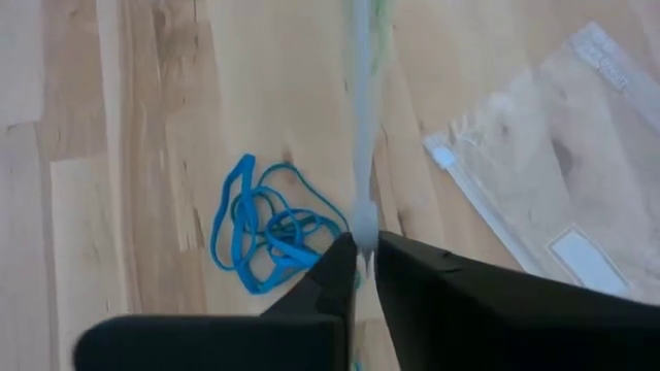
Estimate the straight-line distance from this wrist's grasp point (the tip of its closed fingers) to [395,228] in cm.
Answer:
11.8

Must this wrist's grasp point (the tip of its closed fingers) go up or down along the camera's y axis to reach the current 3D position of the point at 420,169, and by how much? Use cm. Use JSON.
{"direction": "up", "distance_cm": 3.1}

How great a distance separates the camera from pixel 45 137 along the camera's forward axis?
0.243m

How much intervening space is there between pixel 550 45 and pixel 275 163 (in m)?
0.214

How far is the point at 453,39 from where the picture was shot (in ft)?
0.794

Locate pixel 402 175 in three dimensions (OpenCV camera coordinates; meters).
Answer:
(0.048, -0.008, 0.228)

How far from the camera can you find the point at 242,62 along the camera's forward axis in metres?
0.246

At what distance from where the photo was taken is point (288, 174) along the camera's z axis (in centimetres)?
23.1

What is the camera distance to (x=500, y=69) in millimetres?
237

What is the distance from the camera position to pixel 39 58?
254mm

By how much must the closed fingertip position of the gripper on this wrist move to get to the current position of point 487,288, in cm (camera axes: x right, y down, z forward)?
(1.5, -0.2, -5.4)

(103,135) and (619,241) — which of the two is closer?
(619,241)

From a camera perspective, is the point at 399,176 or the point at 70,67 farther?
the point at 70,67

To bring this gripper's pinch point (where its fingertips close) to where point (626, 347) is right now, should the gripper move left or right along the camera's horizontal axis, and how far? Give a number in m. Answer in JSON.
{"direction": "right", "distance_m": 0.020}

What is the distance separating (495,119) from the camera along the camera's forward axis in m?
0.231

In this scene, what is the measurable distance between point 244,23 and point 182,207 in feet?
0.476

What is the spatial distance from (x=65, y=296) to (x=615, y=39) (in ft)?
1.389

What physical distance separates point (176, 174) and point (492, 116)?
225mm

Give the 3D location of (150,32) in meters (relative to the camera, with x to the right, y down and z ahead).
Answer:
(-0.139, -0.119, 0.254)

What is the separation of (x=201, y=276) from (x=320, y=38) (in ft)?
0.619

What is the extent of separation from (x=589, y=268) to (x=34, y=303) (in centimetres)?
36.8

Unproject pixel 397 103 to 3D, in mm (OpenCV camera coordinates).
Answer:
(46, -60, 236)

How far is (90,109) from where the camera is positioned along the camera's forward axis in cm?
24.5

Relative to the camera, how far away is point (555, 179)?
0.731ft
